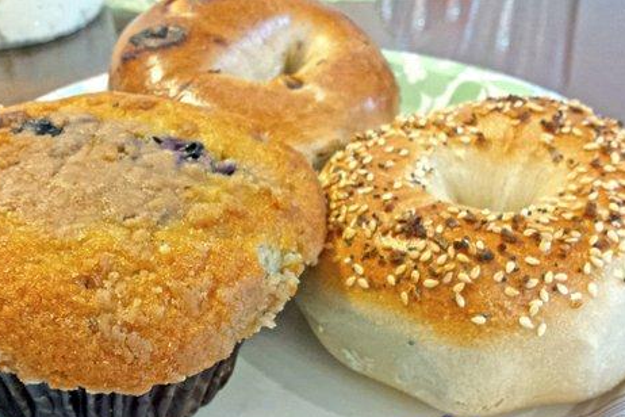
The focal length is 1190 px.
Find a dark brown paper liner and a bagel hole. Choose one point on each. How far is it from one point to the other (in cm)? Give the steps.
Dark brown paper liner: pixel (99, 409), depth: about 29.0 cm
Bagel hole: pixel (491, 180), depth: about 34.6 cm
Difference across the image: about 12.0 cm
Depth difference = 34.6 - 29.0 = 5.6 cm
Straight-line distance = sqrt(difference across the image^2 + depth difference^2) = sqrt(12.0^2 + 5.6^2) = 13.2 cm
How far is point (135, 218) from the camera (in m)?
0.283
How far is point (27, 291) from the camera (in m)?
0.267
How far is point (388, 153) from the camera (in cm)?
34.1
